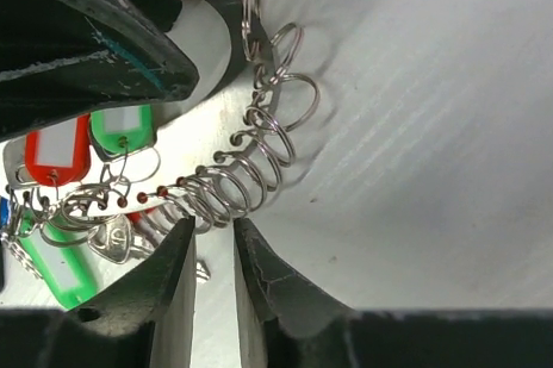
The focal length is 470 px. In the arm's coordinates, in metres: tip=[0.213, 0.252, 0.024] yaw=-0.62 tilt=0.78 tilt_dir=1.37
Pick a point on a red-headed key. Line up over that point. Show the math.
Red-headed key: at (57, 154)
Where the gripper would land: (230, 214)
Error right in the image ≈ -0.066 m
Error up in the image ≈ 0.020 m
Image right, in the arm's axes = (cos(yaw), sin(yaw)) = (cos(-0.62), sin(-0.62)) = (0.814, -0.581)
Image up, in the arm's axes = (-sin(yaw), cos(yaw)) = (0.581, 0.814)
Move = error right × image right + error up × image up = -0.066 × (0.814, -0.581) + 0.020 × (0.581, 0.814) = (-0.042, 0.055) m
Goal = tip + move = (0.213, 0.252) + (-0.042, 0.055) = (0.171, 0.307) m
Length of the move = √((-0.042)² + 0.055²) = 0.069 m
Lined up before the move (within 0.02 m)? 0.069 ≥ 0.02, so no
